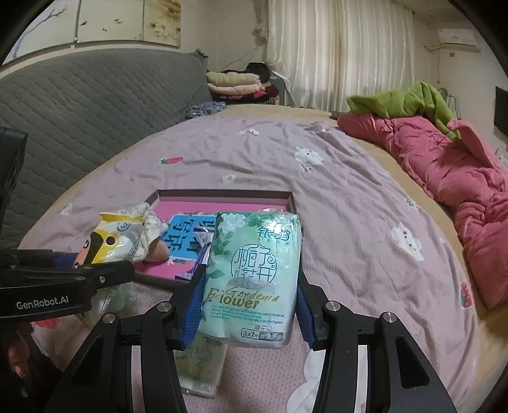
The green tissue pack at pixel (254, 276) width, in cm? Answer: 4.9 centimetres
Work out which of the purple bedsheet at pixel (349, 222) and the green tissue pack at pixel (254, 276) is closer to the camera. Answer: The green tissue pack
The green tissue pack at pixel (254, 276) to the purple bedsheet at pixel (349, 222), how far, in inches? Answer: 12.0 inches
